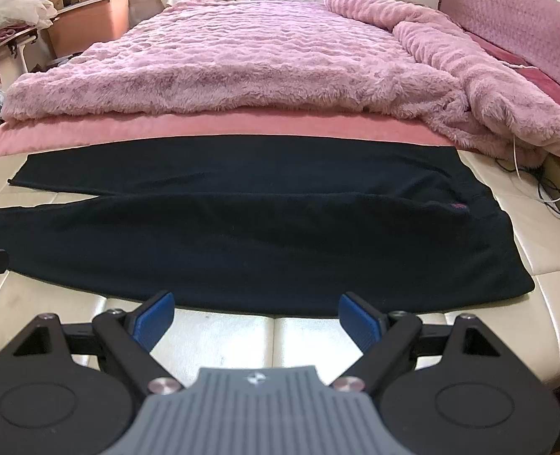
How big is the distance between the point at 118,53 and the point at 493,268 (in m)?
1.22

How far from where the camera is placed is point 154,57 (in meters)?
0.65

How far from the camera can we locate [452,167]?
1.657 ft

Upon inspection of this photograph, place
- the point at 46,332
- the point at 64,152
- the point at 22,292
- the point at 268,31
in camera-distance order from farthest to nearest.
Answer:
1. the point at 268,31
2. the point at 64,152
3. the point at 22,292
4. the point at 46,332

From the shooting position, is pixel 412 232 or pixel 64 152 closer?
pixel 412 232

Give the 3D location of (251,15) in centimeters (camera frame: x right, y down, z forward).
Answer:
(-12.8, -110.3, 135.6)

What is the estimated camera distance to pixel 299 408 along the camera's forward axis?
0.05m

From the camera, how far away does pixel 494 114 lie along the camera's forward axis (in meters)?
0.47

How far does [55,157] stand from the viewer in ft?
1.76

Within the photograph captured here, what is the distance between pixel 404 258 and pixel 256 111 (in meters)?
0.43

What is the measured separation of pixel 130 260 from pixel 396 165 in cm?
44.3

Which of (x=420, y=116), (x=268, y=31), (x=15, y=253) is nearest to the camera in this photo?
(x=15, y=253)

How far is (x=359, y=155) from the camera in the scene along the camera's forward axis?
52.6 cm

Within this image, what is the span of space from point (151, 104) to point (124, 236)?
35.7 cm

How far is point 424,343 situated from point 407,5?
155.7cm

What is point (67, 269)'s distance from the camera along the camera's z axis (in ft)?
1.14

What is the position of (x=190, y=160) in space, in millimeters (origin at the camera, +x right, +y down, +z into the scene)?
(-152, -114, 509)

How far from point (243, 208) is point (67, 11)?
208.4 cm

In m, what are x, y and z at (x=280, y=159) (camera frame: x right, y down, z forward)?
(0.002, -0.112, 0.511)

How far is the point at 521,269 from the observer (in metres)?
0.34

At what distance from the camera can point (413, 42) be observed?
88.6 cm

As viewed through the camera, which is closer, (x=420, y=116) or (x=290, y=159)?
(x=290, y=159)

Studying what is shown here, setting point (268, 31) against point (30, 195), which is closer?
point (30, 195)
